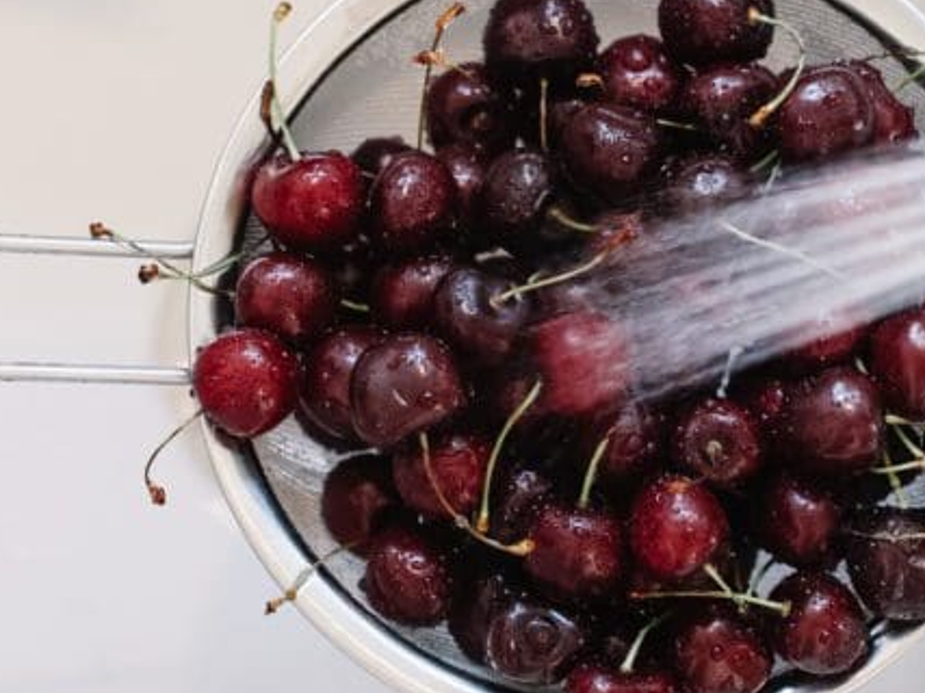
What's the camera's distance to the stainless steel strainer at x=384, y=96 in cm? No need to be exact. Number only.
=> 77
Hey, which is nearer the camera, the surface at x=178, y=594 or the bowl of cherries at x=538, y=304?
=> bowl of cherries at x=538, y=304
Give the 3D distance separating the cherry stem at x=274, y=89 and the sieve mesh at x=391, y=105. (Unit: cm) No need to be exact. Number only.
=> 5
